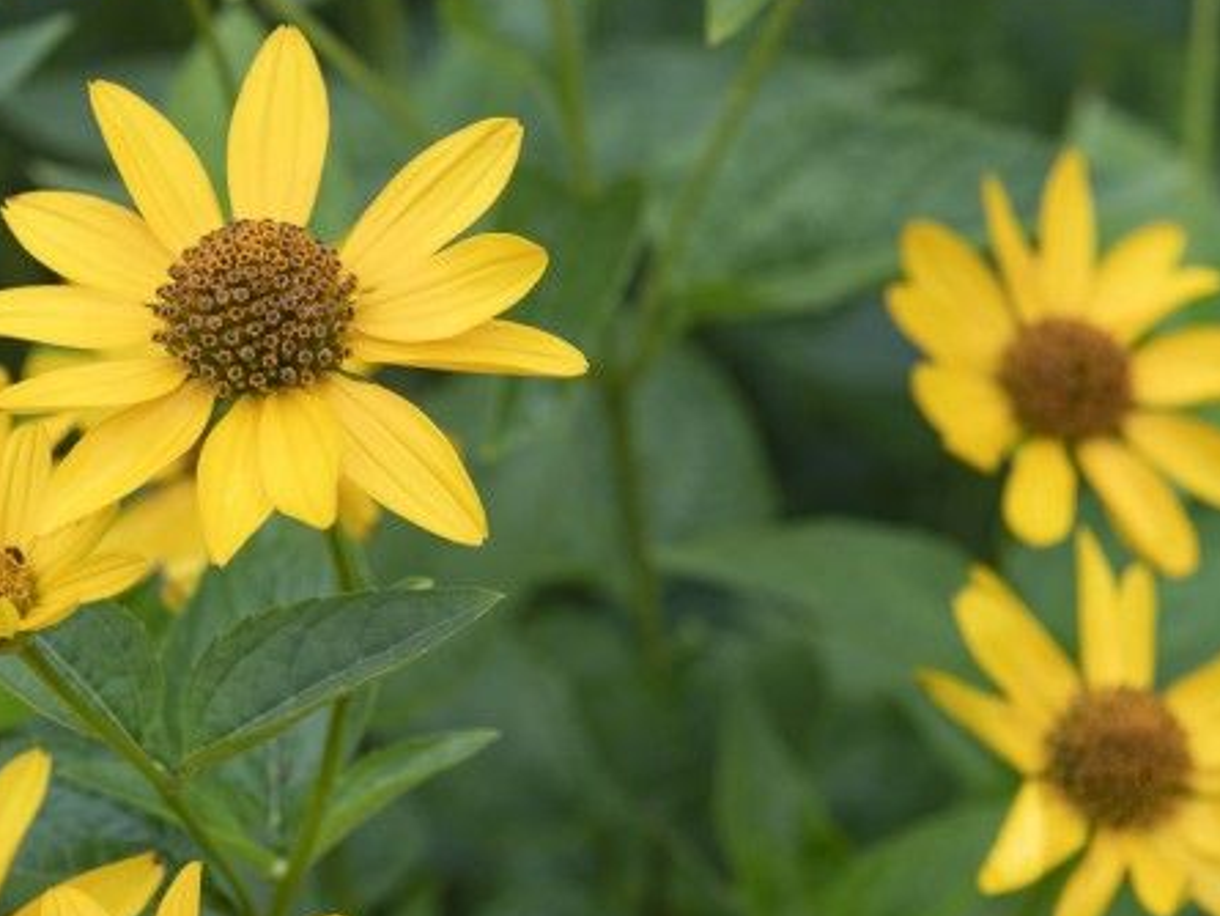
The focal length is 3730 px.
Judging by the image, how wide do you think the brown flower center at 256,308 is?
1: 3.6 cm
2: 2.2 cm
2
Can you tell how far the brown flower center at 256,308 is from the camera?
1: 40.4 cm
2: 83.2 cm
1
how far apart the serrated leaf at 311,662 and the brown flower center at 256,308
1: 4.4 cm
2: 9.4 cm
1
